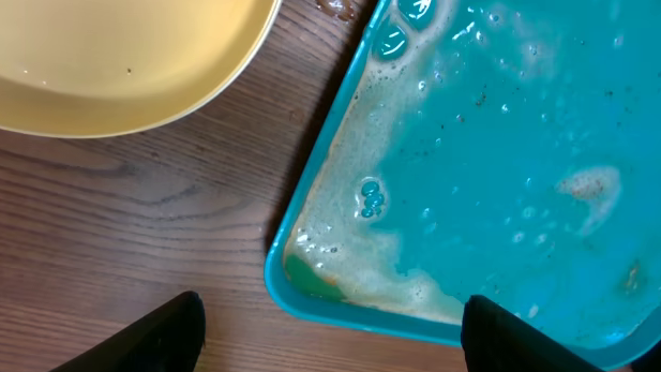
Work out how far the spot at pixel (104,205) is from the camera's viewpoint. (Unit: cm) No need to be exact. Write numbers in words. Twenty centimetres
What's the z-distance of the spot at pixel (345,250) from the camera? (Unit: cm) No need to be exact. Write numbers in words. Twenty-four centimetres
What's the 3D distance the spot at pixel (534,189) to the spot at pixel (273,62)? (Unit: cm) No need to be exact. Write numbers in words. Twenty centimetres
